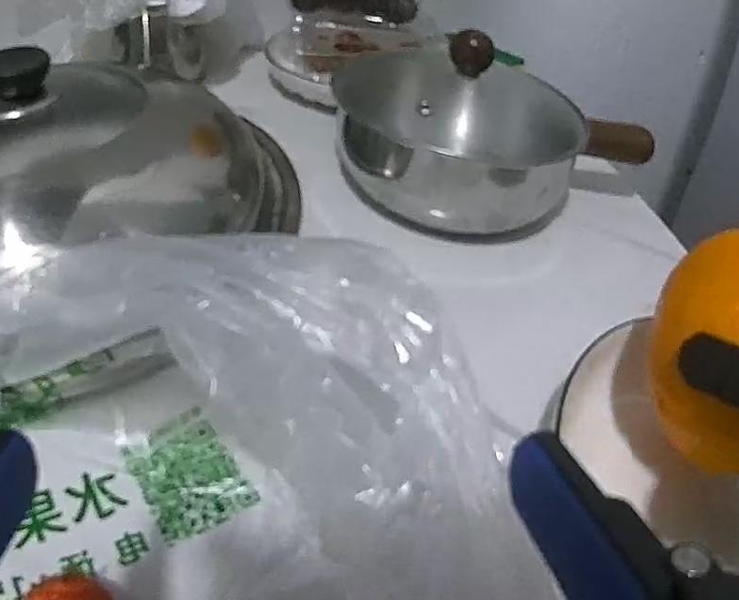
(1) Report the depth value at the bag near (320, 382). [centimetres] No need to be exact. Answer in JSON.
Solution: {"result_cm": 14}
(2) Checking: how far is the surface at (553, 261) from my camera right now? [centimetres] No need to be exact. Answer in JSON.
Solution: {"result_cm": 35}
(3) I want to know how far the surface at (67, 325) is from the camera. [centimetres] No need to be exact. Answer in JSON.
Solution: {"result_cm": 15}
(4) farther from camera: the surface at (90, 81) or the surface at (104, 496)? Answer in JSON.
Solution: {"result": "surface at (90, 81)"}
